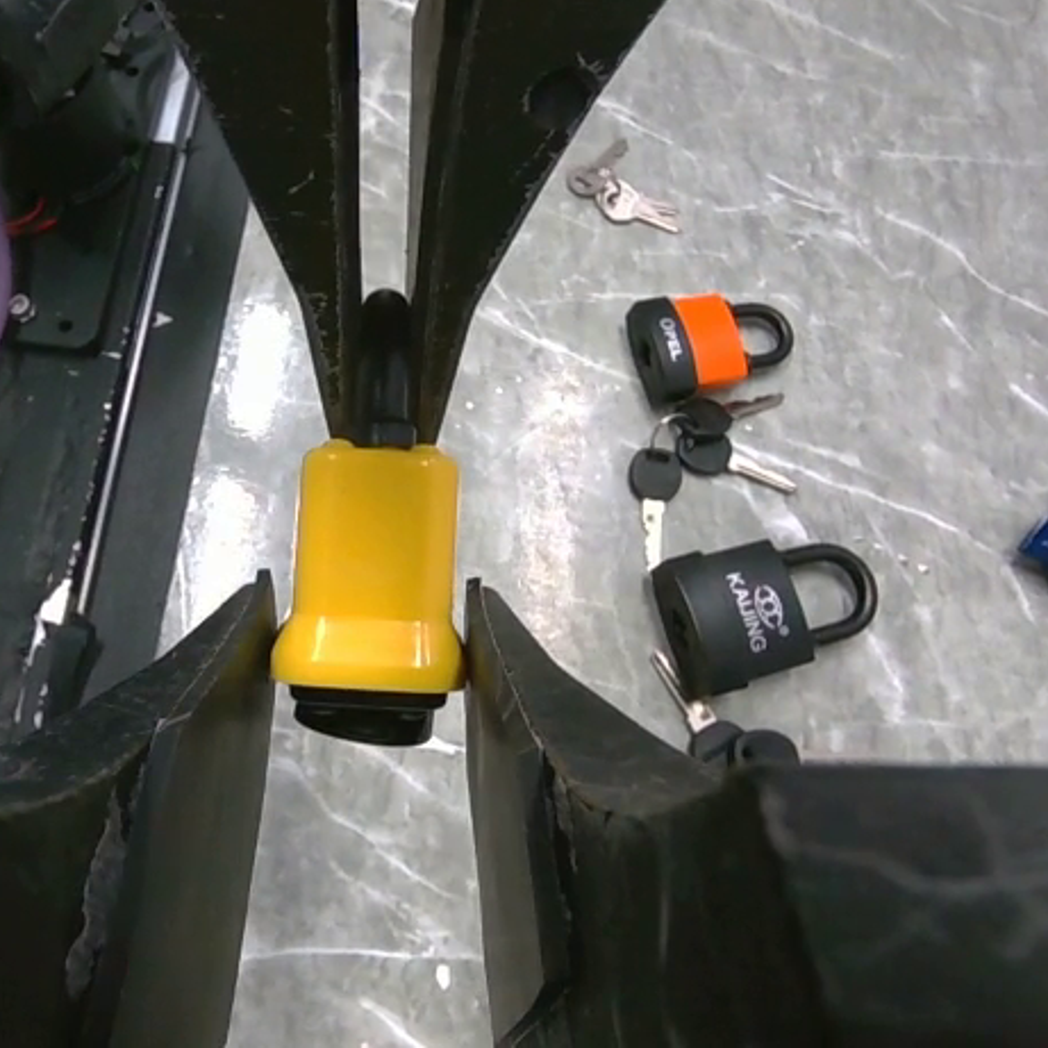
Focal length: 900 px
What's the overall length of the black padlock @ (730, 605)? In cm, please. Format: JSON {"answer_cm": 9.2}
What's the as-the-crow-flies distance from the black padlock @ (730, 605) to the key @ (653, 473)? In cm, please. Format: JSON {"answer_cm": 6.9}
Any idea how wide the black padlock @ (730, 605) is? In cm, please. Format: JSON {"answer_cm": 5.1}
